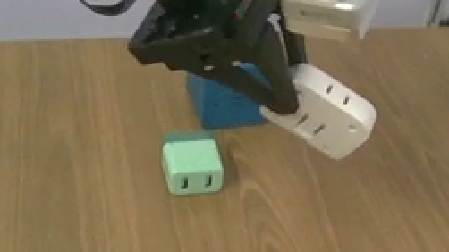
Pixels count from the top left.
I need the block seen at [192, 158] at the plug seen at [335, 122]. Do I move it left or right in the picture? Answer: right
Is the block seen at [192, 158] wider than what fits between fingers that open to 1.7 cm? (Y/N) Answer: Y
